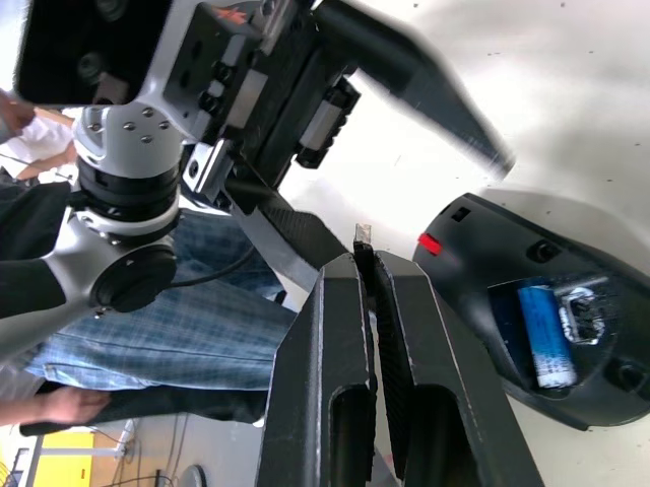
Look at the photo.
Question: How much further away from here is the surface at (469, 189) than the receiver located at (363, 234)?
Answer: 8.5 cm farther.

Question: I need to know: is the surface at (565, 278) nearer the camera than the surface at (210, 327) is? True or false?
Answer: true

Question: Depth estimate for the surface at (522, 250), please.
Answer: Approximately 14.8 cm.

Question: As seen in the photo, which lies farther from the camera: the surface at (269, 37) or the surface at (282, 306)?
Answer: It's the surface at (282, 306).

Question: Work out how far the surface at (78, 131) is from the camera's viewpoint.
Answer: Roughly 20.2 cm from the viewpoint.

Question: If you stretched a string from the receiver located at (363, 234) straight to the surface at (565, 278), how long would it be?
Answer: The distance is about 7.5 cm.

